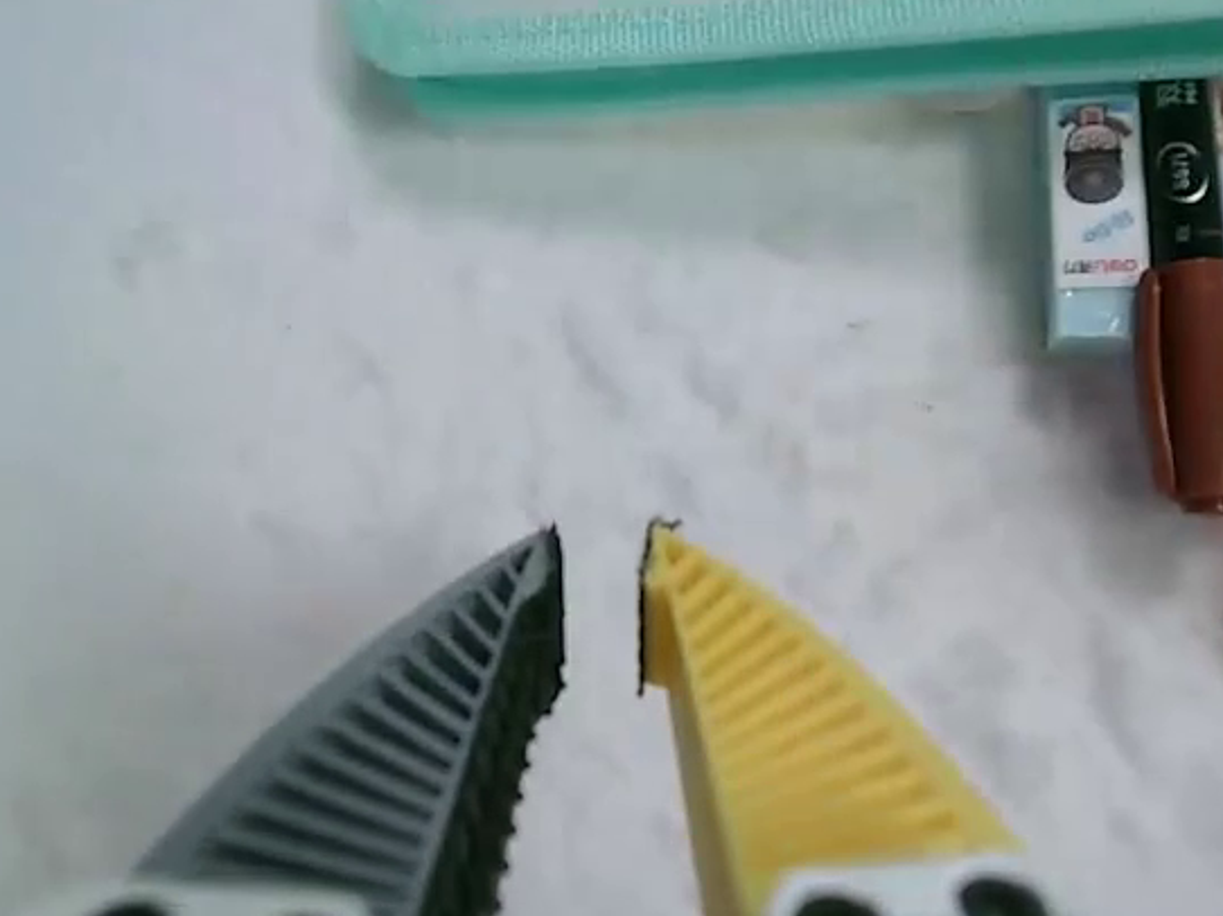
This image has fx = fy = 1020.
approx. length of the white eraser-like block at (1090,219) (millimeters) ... 46
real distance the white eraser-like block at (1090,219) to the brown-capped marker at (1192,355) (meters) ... 0.029
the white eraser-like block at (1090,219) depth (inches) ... 7.0
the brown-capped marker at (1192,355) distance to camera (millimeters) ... 164
